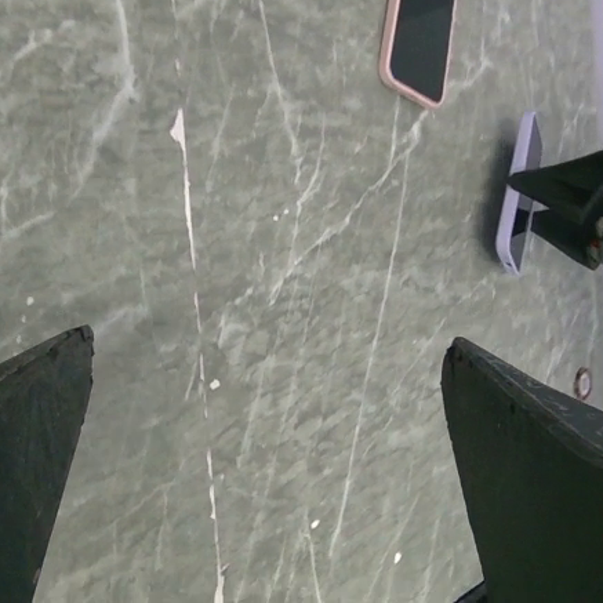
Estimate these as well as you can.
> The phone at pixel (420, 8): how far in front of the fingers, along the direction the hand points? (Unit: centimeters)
41.7
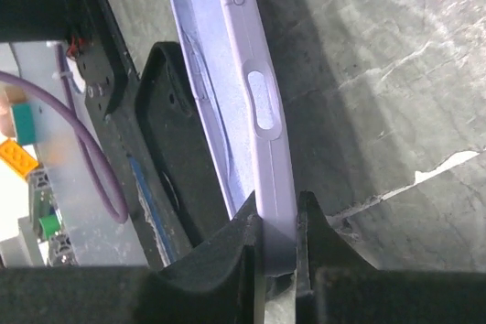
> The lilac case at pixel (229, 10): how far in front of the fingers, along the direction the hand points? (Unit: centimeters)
3.7
